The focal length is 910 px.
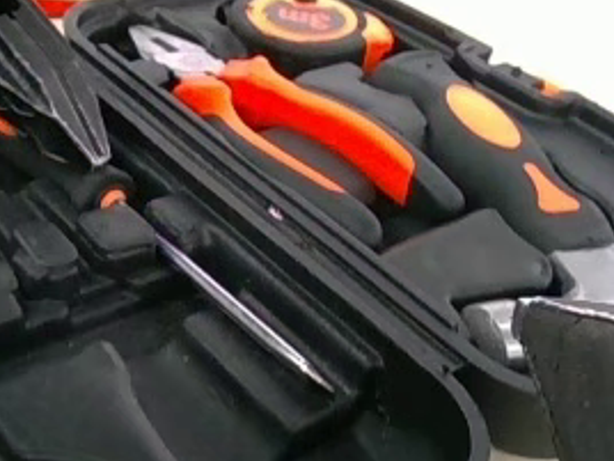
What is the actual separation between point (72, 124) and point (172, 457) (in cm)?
10.9

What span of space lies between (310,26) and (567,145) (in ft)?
0.35

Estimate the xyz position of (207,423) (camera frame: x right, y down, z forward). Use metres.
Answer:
(-0.023, 0.045, 0.208)

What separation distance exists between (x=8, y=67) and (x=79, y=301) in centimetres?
7.4

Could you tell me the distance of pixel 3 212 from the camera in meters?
0.25

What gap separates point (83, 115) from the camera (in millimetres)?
254

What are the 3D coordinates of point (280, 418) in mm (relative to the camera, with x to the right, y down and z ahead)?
(-6, 44, 211)

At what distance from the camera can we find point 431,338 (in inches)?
8.93

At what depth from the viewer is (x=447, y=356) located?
0.729 ft

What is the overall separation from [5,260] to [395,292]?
0.10 metres

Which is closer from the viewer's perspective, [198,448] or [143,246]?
[198,448]

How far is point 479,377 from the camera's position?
0.716 feet

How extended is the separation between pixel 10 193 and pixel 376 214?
11.2 cm

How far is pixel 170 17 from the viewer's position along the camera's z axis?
1.176 ft

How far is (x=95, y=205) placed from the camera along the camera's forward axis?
25.7cm

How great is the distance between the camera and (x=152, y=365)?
220 mm

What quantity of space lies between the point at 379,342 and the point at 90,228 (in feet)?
0.27

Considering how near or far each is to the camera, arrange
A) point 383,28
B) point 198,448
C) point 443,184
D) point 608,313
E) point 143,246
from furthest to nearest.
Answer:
1. point 383,28
2. point 443,184
3. point 143,246
4. point 198,448
5. point 608,313

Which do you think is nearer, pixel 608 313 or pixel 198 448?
pixel 608 313

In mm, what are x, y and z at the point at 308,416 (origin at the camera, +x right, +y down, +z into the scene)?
(0, 43, 213)

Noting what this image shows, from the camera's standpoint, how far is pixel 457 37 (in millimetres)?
367

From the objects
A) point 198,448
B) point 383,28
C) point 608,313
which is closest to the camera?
point 608,313

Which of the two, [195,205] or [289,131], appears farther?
[289,131]
